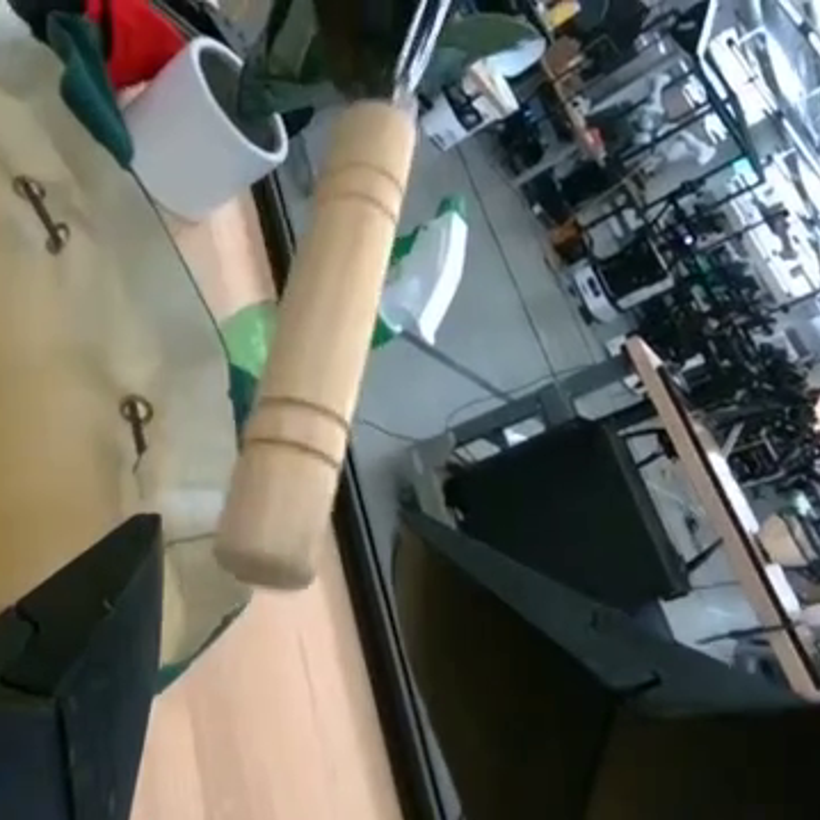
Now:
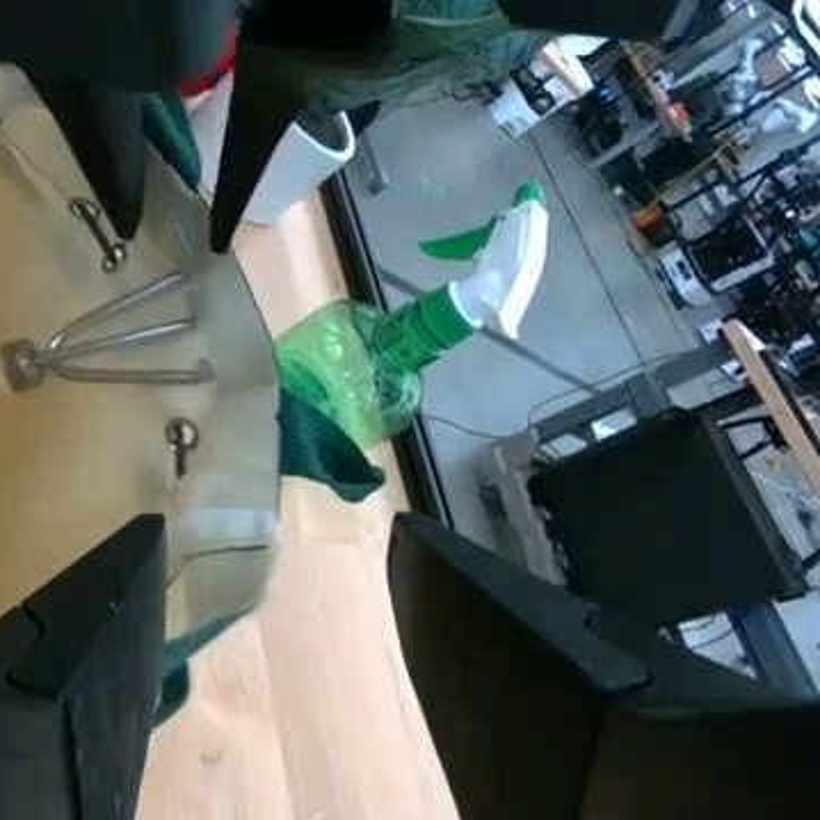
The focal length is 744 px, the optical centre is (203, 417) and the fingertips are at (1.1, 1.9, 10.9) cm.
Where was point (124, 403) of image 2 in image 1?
[76, 378]
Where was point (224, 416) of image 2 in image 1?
[176, 394]
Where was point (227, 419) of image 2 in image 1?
[179, 396]
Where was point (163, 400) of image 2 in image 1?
[114, 377]
